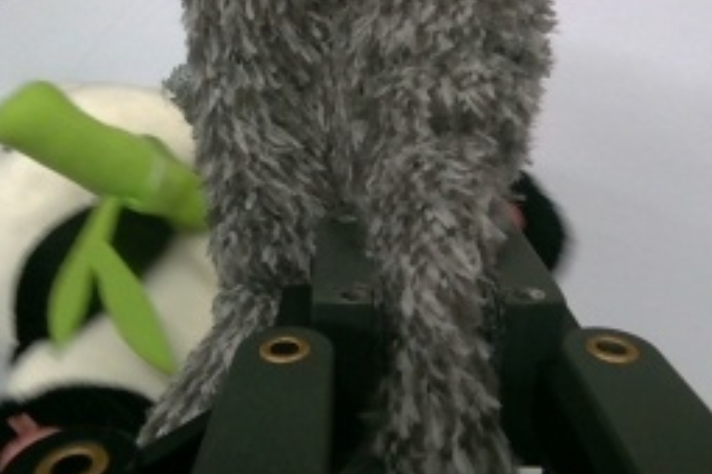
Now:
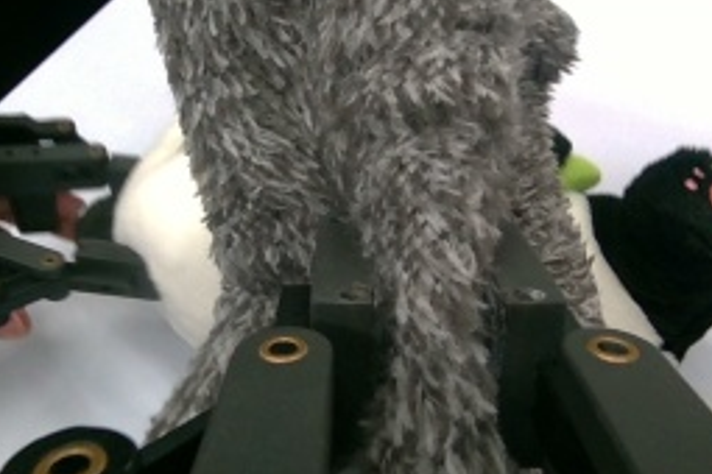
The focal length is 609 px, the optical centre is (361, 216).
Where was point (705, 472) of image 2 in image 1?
on the gripper
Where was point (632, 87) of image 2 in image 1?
hidden
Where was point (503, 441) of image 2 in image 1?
on the gripper
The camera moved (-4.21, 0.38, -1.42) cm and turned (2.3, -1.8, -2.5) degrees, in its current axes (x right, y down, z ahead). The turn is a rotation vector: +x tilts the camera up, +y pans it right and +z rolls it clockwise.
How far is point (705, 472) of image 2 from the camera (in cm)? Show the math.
In image 1: it moves with the camera, so can't triangulate
Estimated depth: about 5.3 cm
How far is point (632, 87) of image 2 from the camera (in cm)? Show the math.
In image 1: hidden, so can't triangulate
Estimated depth: about 31.0 cm
